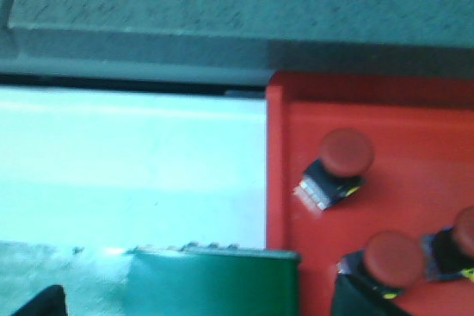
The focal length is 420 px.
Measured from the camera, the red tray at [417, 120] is 39.2 cm away.
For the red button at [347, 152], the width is 3.7 cm.
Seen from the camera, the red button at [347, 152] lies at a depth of 30.1 cm.
